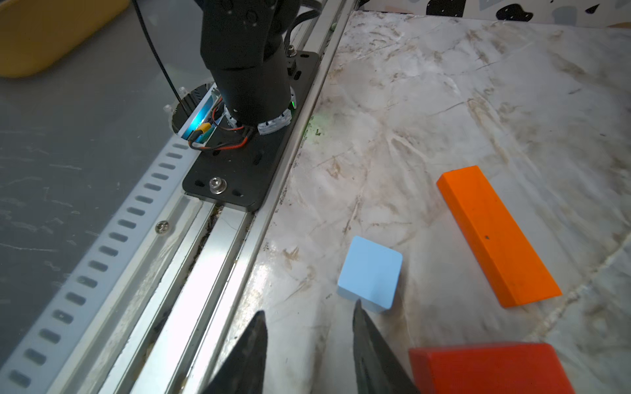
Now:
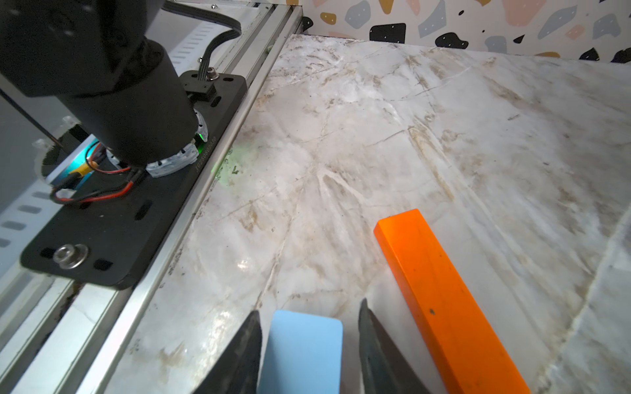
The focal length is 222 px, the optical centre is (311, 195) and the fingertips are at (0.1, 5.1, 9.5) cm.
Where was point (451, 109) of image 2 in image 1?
[510, 83]
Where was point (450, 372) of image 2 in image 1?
[498, 276]
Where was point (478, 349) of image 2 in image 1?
[523, 263]
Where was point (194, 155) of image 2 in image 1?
[289, 118]
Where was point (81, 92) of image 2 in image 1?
[234, 66]
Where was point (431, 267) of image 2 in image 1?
[487, 208]
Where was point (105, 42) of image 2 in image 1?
[269, 30]
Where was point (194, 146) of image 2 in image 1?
[290, 112]
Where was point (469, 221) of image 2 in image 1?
[520, 180]
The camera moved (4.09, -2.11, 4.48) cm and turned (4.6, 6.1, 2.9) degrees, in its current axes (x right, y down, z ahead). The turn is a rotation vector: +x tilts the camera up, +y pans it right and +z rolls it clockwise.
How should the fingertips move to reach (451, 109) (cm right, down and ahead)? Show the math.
Match in image 1: (510, 83)
Lens distortion: small
Without the rotation = (510, 83) rotated by (-4.6, -6.1, -2.9) degrees = (460, 104)
Parallax in x = 460 - 451 = 9 px, too small to triangulate
Depth: about 21.7 cm
Right of the camera: about 13.7 cm
Down from the camera: about -7.9 cm
From the fingertips = (right, down, depth) - fingertips = (13.7, -7.9, 21.7) - (0.1, 5.1, 9.5) = (13.6, -13.0, 12.2) cm
Between the fingers? no
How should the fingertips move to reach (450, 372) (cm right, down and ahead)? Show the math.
Match in image 1: (498, 276)
Lens distortion: small
Without the rotation = (498, 276) rotated by (-4.6, -6.1, -2.9) degrees = (469, 281)
Parallax in y = 281 - 372 = -91 px
Pixels from centre = 281 - 195 = 86 px
Depth = (focal length * move down - pixels from centre * move ahead) / parallax = (222 * (-2.11) - 86 * 4.48) / (-91) = (-468.42 - 385.28) / (-91) = -853.7 / (-91) = 9.4 cm
Right of the camera: about 5.9 cm
Down from the camera: about 7.0 cm
From the fingertips = (right, down, depth) - fingertips = (5.9, 7.0, 9.4) - (0.1, 5.1, 9.5) = (5.8, 1.9, -0.1) cm
Between the fingers? no
